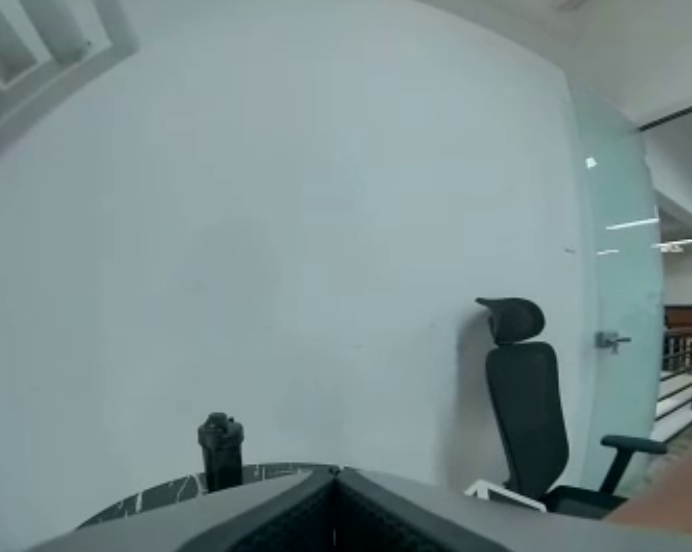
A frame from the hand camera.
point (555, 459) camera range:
39 inches
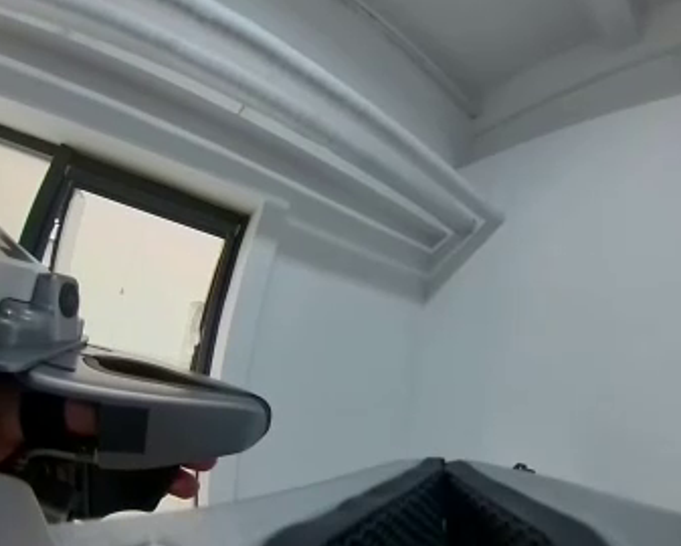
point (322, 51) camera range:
67 inches
